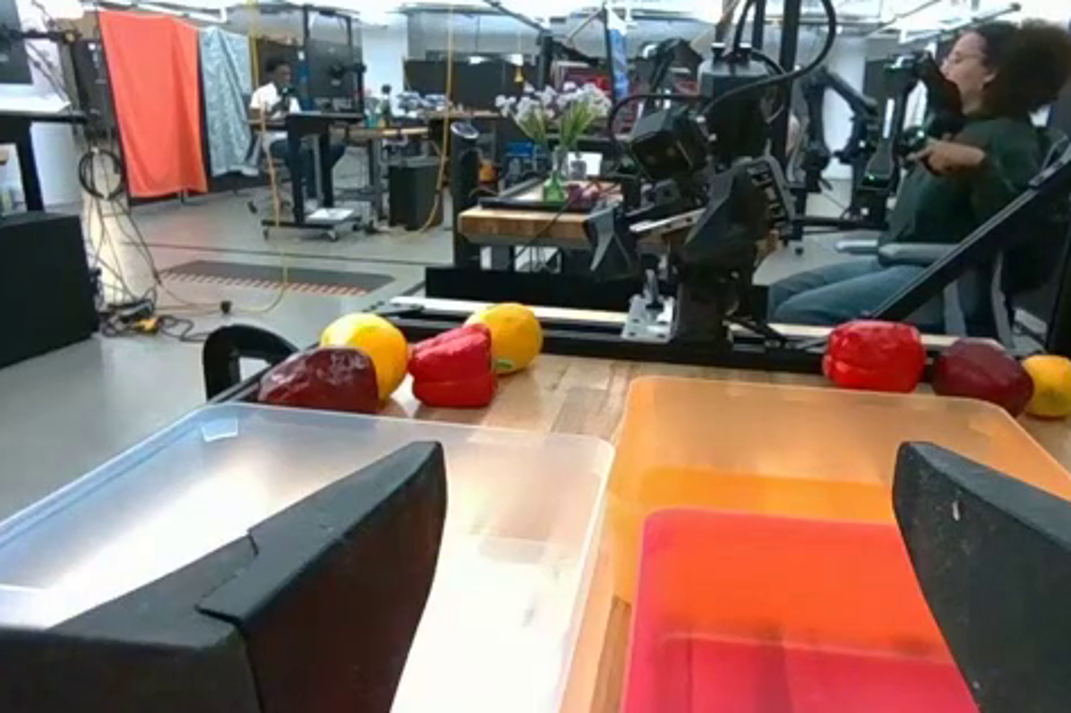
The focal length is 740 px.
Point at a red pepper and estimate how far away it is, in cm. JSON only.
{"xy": [875, 347], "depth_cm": 66.6}
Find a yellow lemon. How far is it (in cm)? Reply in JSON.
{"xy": [363, 331], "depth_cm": 59.7}
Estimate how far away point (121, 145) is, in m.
3.91
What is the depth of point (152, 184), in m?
4.09
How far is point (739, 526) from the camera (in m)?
0.34
